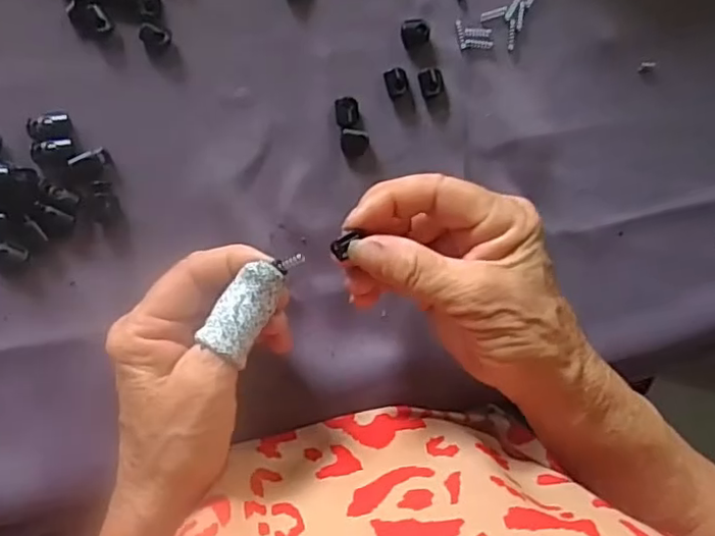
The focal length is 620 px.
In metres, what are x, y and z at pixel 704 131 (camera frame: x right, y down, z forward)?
(0.206, -0.081, 0.386)

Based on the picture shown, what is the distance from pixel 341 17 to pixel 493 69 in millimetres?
90

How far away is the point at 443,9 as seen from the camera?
348 millimetres

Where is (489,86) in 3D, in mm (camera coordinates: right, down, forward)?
(73, -102, 355)

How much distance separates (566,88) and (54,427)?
33.4 cm

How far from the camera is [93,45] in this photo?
0.312m

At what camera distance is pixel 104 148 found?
0.312m

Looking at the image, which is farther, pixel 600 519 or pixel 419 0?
pixel 419 0

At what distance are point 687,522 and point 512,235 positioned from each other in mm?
156

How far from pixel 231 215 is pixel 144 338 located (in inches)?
3.48

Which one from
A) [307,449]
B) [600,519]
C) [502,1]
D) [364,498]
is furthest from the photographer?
[502,1]

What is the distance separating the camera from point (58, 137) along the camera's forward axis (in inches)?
12.01

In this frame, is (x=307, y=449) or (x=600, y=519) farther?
(x=307, y=449)

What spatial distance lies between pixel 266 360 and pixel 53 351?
0.110 m

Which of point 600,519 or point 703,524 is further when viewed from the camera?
point 703,524

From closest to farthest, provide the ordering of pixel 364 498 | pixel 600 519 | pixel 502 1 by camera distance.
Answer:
pixel 600 519 → pixel 364 498 → pixel 502 1

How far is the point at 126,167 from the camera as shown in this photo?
31.5 centimetres

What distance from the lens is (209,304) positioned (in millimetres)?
275

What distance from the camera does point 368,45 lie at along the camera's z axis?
0.339 m

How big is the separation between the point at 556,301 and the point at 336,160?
0.447 ft

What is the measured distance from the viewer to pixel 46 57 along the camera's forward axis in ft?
1.010

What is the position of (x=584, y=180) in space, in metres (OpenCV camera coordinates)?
(0.131, -0.051, 0.371)

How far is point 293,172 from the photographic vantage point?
33.4cm
